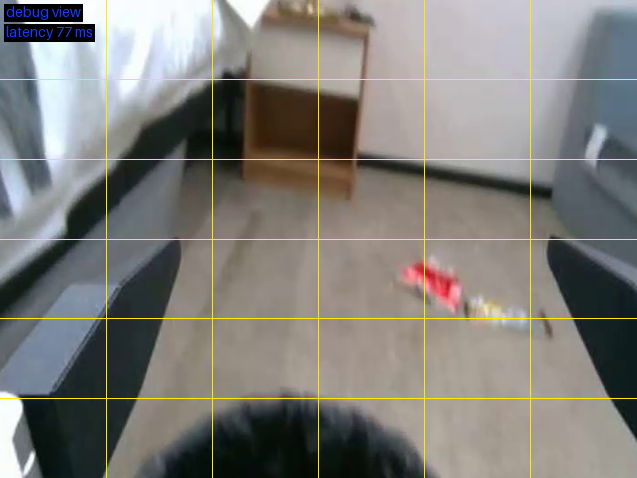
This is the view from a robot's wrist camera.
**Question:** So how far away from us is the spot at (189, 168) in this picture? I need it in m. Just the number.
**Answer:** 1.64

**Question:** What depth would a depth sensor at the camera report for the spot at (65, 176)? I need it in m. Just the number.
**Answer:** 0.56

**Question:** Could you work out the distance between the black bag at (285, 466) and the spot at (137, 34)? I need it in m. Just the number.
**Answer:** 0.59

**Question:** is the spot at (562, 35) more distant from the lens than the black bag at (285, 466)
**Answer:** Yes

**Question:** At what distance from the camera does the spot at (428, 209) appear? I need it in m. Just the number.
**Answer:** 1.61

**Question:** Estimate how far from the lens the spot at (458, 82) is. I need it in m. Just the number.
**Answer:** 1.75

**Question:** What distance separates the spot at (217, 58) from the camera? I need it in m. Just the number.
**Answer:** 1.21

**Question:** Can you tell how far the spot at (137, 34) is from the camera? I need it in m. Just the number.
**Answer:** 0.74

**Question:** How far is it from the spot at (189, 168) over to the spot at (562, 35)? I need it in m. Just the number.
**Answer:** 1.44

